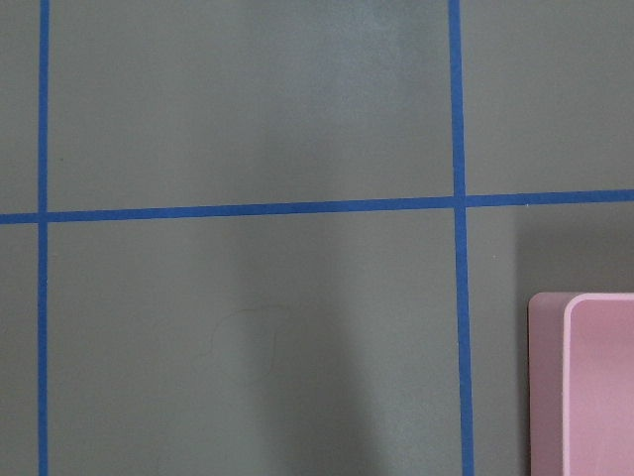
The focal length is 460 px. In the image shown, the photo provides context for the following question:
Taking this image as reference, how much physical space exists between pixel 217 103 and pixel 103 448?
34.8cm

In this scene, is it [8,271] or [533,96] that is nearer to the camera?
[533,96]

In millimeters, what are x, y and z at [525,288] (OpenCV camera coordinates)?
(179, 44, 395)

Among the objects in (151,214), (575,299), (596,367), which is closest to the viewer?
(575,299)

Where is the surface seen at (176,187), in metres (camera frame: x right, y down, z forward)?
(-0.135, -0.046, 0.437)

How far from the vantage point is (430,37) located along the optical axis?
41.0 centimetres

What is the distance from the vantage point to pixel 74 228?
17.67 inches

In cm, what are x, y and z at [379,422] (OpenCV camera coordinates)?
(5.5, 16.6, 40.8)

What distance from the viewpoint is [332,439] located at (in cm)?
41.3

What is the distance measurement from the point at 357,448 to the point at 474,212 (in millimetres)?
234

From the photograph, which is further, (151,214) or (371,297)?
(151,214)

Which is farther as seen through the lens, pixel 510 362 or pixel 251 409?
pixel 251 409

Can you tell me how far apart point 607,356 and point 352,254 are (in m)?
0.230

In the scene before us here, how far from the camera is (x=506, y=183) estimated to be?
0.399 m

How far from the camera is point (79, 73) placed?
1.484ft

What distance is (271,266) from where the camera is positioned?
42.3cm

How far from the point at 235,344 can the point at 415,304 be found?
169 millimetres

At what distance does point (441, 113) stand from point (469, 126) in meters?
0.027

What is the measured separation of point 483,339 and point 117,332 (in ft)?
1.115

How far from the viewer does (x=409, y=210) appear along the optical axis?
1.342 feet

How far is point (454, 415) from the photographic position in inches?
15.74

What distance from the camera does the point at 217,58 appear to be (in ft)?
1.427

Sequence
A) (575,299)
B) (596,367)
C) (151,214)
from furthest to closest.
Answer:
(151,214)
(596,367)
(575,299)
